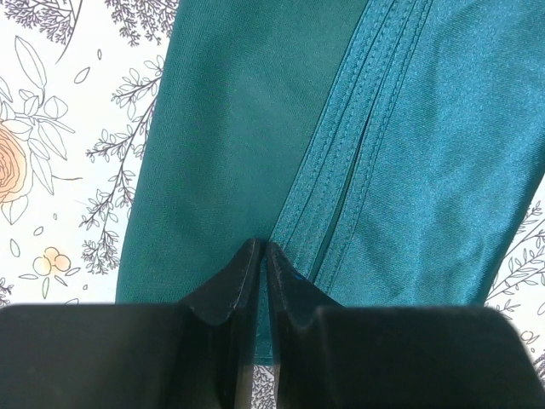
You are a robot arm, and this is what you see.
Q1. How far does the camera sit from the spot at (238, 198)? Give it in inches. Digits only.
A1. 5.6

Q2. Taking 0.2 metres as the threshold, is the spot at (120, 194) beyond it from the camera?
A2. no

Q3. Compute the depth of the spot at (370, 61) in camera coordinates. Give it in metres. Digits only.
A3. 0.131

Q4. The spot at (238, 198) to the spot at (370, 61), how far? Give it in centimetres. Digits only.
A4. 7.7

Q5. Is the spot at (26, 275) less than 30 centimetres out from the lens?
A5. yes

